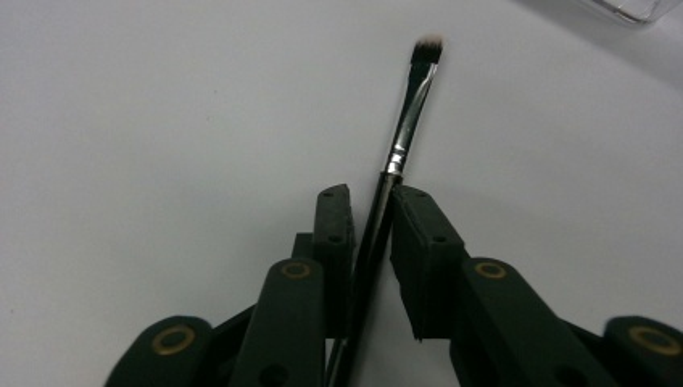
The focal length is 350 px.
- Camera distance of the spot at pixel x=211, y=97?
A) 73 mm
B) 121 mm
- B) 121 mm
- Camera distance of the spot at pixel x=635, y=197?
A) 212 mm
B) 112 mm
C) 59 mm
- B) 112 mm
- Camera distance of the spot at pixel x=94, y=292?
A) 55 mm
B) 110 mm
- B) 110 mm
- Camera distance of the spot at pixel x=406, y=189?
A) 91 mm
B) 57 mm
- A) 91 mm
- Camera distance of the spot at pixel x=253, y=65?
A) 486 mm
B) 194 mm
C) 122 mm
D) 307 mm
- C) 122 mm
